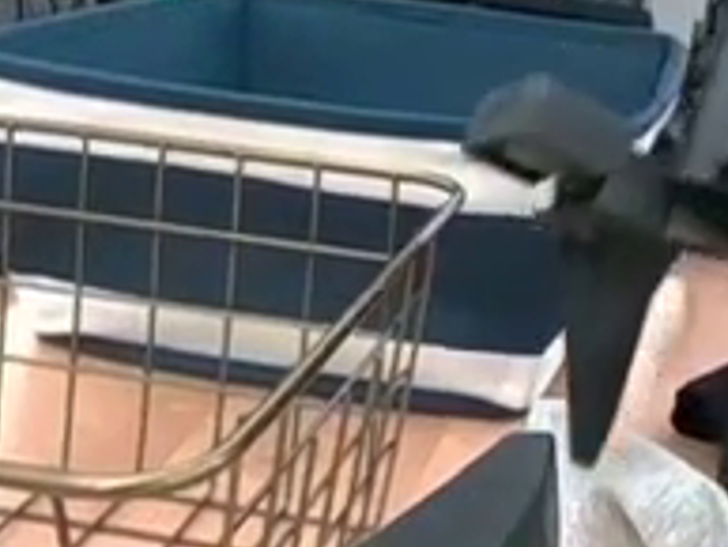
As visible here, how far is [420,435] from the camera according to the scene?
508 mm

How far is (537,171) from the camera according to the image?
0.345 meters

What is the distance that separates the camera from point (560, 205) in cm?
34.9

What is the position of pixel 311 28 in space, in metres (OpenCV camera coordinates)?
(-0.028, -0.144, 0.740)

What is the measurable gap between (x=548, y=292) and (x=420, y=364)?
6.4cm

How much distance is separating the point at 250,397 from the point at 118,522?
0.097 metres

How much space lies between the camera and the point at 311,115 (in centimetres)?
47.0

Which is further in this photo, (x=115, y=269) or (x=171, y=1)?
(x=171, y=1)

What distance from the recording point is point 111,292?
1.776ft

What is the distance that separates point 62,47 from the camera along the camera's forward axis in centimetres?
60.6

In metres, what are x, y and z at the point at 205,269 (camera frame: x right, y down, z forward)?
(-0.060, -0.002, 0.517)

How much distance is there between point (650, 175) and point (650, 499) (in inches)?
4.18

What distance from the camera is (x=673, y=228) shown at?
1.135 ft

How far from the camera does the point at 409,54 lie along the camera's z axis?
28.43 inches

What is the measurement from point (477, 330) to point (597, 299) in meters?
0.148

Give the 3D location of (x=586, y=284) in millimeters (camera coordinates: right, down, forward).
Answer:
(66, 3, 357)

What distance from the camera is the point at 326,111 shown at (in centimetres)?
46.8

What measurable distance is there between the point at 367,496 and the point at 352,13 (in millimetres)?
369
